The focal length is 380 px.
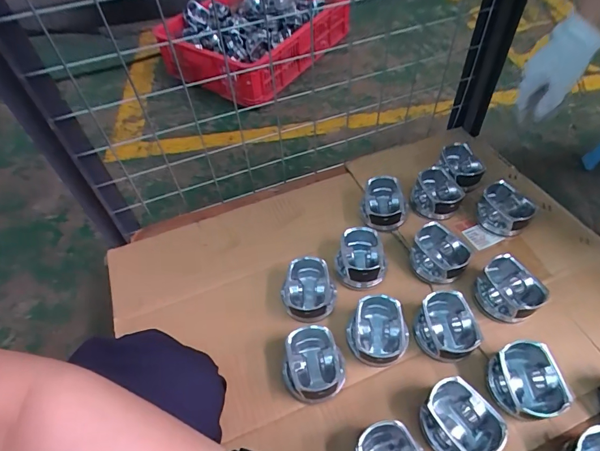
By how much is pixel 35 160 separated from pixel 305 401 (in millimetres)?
1014

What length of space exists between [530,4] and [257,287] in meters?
1.446

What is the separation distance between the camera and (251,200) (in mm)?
672

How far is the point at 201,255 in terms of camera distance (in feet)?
1.904

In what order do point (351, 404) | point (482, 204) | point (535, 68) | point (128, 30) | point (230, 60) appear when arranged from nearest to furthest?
point (351, 404)
point (535, 68)
point (482, 204)
point (230, 60)
point (128, 30)

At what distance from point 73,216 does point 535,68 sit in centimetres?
96.8

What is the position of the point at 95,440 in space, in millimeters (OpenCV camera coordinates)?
(-132, 139, 245)

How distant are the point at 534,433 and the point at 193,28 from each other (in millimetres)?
1247

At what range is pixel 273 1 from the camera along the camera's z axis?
1.234 meters

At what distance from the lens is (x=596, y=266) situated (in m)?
0.530

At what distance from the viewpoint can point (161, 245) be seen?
1.960ft

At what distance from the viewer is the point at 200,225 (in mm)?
620

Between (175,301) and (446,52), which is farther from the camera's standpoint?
(446,52)

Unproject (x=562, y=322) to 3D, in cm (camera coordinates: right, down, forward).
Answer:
(33.6, 12.3, 48.7)

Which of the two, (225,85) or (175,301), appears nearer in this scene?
(175,301)

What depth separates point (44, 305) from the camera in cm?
76.9

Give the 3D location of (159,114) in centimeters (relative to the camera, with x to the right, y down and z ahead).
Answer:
(-44.0, -34.8, 119.4)

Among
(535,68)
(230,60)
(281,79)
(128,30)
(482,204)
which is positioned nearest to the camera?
(535,68)

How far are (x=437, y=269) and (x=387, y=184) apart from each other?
0.157 m

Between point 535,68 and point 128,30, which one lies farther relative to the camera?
point 128,30

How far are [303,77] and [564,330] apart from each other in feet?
3.636

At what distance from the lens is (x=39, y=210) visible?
0.938 m

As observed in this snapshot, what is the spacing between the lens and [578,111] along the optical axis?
3.412 feet
